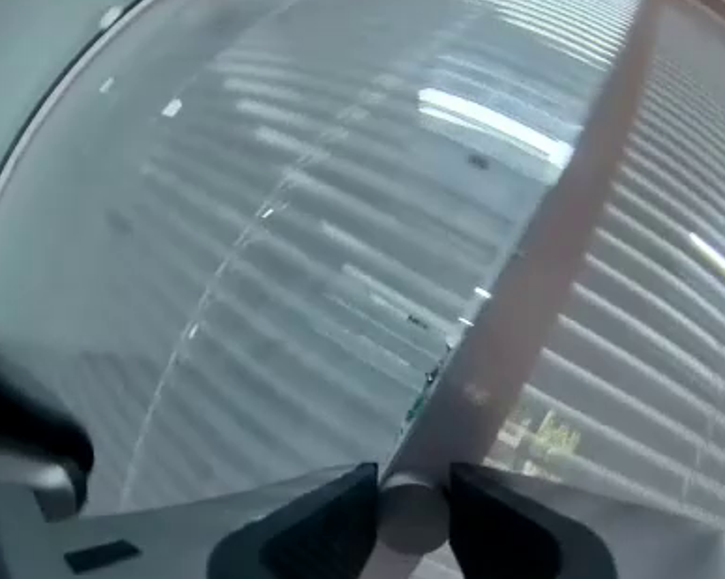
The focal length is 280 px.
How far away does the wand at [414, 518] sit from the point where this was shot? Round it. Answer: 0.09 m
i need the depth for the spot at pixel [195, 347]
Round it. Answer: 0.18 m
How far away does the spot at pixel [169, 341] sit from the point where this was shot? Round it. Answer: 0.19 m
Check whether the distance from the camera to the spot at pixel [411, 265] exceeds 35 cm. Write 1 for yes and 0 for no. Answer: 0
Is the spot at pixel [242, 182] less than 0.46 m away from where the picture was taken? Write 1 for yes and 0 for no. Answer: 1
